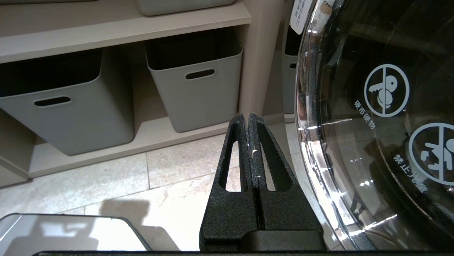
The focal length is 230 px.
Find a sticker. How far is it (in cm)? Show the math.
Location: (387, 84)
Edges: (386, 64), (386, 117)
Size in the image = 117 − 64 = 53 px
Physical size ≈ 5.2 cm
Distance = focal length × physical size / size in the image = 230 × 5.2 / 53 = 22.6 cm
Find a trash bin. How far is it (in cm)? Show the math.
Location: (207, 73)
Edges: (156, 87), (239, 73)
Size in the image = √((239 − 156)² + (87 − 73)²) = 84 px
Physical size ≈ 22.7 cm
Distance = focal length × physical size / size in the image = 230 × 22.7 / 84 = 62.2 cm
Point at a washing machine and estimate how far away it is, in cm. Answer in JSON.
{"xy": [374, 123], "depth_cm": 24.5}
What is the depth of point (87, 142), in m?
0.707
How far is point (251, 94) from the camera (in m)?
0.644
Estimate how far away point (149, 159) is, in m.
0.785
